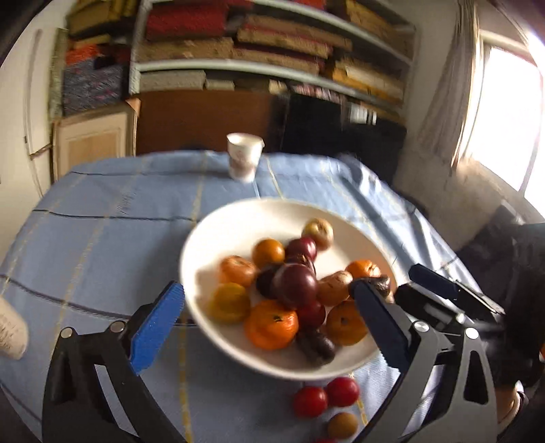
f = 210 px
**Quick one: depth of the paper cup @ (243, 157)?**
15.3 inches

**Quick one: depth of the spot at pixel (172, 96)?**
36.0 inches

**Quick one: depth of the white bowl @ (204, 234)?**
9.3 inches

